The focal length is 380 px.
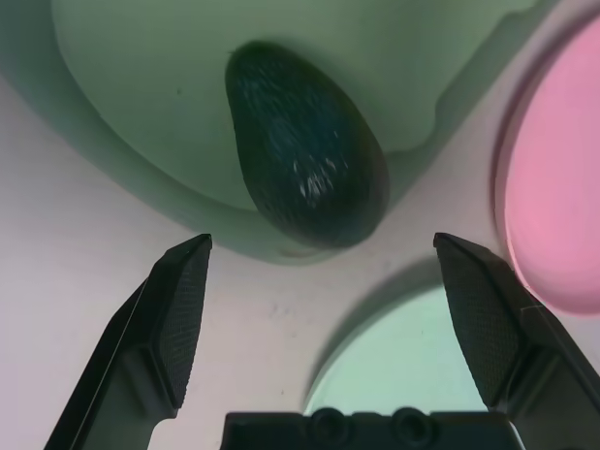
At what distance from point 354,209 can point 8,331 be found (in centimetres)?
16.9

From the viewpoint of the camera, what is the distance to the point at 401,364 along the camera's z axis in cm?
23.4

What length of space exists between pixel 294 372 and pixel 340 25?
18.4cm

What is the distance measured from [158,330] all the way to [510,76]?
0.217m

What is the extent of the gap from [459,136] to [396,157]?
39mm

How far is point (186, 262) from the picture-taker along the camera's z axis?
102 millimetres

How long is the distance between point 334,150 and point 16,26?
0.438 ft

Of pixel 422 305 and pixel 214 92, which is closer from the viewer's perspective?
pixel 214 92

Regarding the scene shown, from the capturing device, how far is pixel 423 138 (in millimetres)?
201

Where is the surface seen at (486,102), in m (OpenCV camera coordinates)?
(0.100, -0.066, 0.206)

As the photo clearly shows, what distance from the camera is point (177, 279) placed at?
3.72 inches

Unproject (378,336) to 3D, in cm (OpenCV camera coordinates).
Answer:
(4.6, 6.5, 22.5)

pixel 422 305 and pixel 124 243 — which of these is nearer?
pixel 124 243

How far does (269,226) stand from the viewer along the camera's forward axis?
19.3cm

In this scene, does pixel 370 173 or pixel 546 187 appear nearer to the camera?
pixel 370 173

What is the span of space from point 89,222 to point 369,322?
0.511 feet

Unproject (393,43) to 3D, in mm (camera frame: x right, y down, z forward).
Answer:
(46, -89, 186)

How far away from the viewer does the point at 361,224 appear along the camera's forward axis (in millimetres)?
163

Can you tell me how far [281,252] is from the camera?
0.197 metres

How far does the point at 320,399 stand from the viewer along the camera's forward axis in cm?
22.3

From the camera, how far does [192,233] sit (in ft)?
0.606
